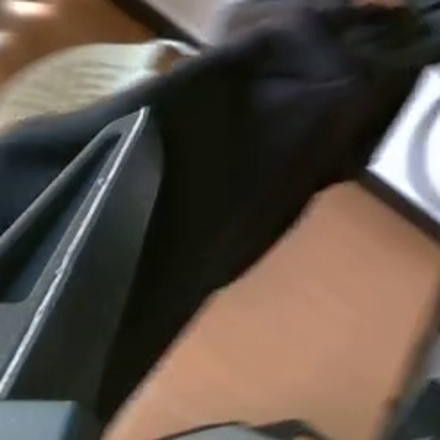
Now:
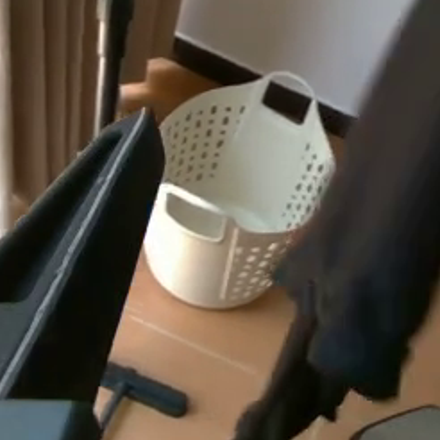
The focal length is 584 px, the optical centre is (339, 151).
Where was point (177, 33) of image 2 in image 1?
out of view
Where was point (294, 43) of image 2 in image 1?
out of view
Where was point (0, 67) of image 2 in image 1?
out of view
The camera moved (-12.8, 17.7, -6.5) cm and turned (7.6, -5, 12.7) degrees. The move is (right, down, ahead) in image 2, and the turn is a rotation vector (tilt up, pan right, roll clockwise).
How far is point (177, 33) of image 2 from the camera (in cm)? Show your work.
In image 1: out of view, so can't triangulate
Estimated depth ≈ 178.8 cm
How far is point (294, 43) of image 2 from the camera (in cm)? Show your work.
In image 1: out of view, so can't triangulate
Estimated depth ≈ 169.8 cm
